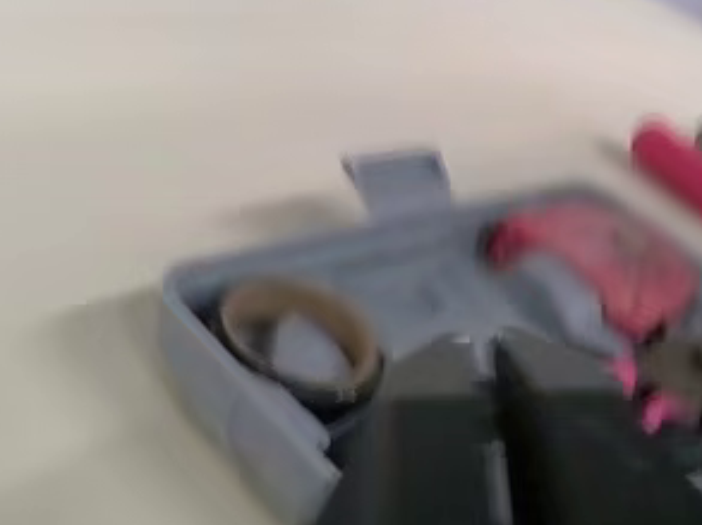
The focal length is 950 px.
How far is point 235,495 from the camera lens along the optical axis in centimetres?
19.8

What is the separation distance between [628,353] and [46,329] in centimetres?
15.2

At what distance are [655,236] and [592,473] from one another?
26.8cm

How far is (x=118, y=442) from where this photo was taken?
0.20 meters

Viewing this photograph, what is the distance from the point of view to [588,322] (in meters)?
0.27

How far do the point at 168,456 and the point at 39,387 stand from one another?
1.27 inches

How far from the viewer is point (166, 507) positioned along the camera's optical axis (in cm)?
19.0

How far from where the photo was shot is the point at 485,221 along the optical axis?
29.9cm

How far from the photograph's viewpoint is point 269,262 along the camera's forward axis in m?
0.23

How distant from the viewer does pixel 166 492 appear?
0.19 meters

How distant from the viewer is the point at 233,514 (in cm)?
19.3

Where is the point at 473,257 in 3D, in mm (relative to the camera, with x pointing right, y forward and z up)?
(38, 292, 1)

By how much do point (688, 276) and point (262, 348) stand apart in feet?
0.53

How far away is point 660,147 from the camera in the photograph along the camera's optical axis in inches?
17.59

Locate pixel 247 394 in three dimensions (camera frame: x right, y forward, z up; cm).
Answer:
(-2.1, 19.2, -2.7)

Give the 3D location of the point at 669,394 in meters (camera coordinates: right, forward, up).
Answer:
(0.083, 0.241, -0.034)
